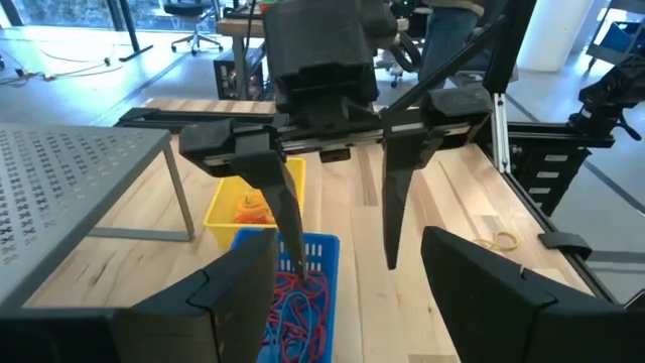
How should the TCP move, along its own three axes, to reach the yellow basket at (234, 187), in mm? left 140 mm, down 107 mm, forward 340 mm
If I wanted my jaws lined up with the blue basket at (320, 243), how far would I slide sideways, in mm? left 15 mm
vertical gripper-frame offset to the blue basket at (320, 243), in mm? down 129 mm
